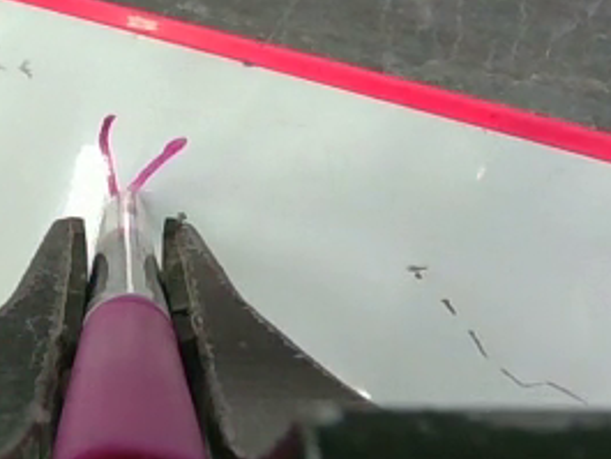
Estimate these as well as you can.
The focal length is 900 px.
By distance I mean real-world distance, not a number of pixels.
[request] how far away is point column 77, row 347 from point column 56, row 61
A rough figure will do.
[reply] 14 cm
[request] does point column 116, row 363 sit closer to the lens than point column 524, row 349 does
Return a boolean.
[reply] true
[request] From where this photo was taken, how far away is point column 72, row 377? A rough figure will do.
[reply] 9 cm
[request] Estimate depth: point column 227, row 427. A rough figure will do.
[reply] 7 cm
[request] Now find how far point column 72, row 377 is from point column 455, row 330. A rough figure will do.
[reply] 13 cm
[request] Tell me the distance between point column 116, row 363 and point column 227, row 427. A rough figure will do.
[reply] 2 cm
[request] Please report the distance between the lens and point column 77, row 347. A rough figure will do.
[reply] 10 cm
